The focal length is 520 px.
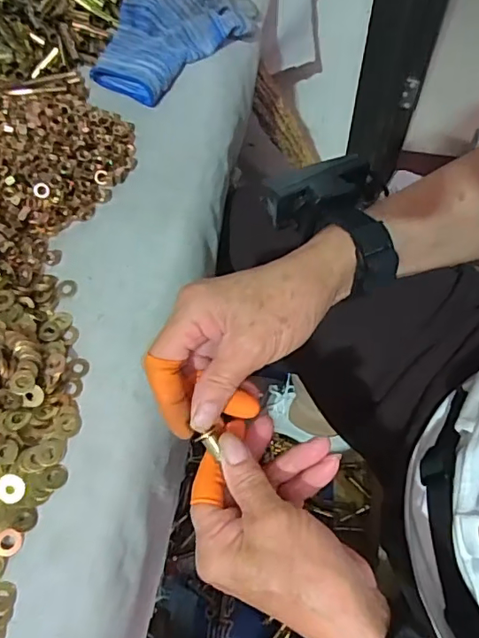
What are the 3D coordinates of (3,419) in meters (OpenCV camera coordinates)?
(-0.161, 0.069, 0.364)

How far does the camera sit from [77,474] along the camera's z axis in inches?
13.68

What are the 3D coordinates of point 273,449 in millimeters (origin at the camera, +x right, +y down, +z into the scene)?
(55, 213, 845)

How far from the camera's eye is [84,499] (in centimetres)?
34.1

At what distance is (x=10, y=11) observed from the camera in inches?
20.07

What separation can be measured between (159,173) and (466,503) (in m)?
0.357

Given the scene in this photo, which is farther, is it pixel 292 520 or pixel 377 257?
pixel 377 257

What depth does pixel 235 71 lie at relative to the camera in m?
0.522

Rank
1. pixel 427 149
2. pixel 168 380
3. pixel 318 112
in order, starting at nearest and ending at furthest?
pixel 168 380 → pixel 318 112 → pixel 427 149

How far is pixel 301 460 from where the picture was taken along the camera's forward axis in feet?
1.020

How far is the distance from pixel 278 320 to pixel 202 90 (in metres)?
0.313

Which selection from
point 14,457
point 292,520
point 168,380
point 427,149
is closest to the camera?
point 292,520

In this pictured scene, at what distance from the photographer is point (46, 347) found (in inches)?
15.55

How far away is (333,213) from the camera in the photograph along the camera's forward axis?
326 mm

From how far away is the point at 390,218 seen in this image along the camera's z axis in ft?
1.061

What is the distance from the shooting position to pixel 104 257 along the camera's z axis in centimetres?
43.8

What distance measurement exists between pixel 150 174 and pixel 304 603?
0.364 meters

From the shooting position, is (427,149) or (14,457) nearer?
(14,457)

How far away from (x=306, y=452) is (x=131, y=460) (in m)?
0.126

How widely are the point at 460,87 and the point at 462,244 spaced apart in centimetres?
153.4

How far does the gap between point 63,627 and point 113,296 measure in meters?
0.228

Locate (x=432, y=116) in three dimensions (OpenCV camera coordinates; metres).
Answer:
(0.609, -0.640, 1.629)

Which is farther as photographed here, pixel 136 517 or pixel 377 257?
pixel 136 517
